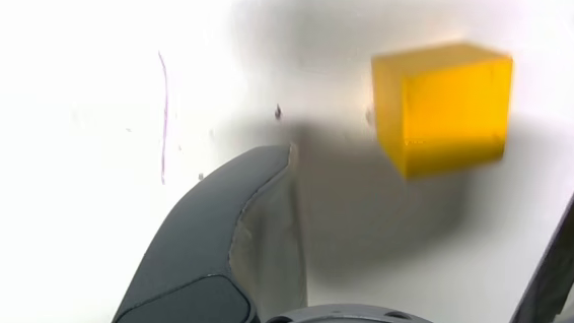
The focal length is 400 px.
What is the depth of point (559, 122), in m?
0.184
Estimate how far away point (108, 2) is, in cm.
14.8
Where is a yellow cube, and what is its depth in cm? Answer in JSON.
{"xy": [441, 98], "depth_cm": 13.6}
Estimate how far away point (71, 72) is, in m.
0.159
